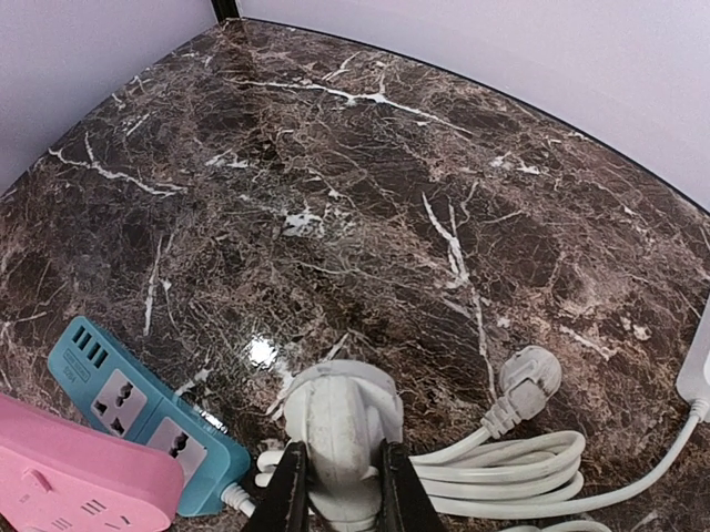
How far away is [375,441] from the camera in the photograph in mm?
86

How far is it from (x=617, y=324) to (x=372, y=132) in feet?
0.828

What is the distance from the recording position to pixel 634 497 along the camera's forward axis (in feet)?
0.516

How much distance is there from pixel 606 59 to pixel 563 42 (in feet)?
0.146

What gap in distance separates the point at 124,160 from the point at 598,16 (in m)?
0.482

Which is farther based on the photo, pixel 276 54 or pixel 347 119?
pixel 276 54

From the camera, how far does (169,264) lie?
273mm

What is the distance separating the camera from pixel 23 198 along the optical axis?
34.8cm

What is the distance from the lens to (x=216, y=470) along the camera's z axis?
0.169m

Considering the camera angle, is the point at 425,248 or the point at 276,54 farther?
the point at 276,54

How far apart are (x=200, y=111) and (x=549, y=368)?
0.398 m

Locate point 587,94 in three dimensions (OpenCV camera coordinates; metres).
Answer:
(0.239, -0.170, 0.296)

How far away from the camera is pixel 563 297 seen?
22.9cm

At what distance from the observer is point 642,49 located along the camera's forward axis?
222 millimetres

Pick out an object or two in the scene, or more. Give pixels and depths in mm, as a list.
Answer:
- white plug [338, 426]: 83 mm

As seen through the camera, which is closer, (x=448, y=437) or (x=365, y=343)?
(x=448, y=437)

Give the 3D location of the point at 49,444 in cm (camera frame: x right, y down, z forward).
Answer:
(-12.8, 7.7, 11.7)

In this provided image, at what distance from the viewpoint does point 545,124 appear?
31.4 cm
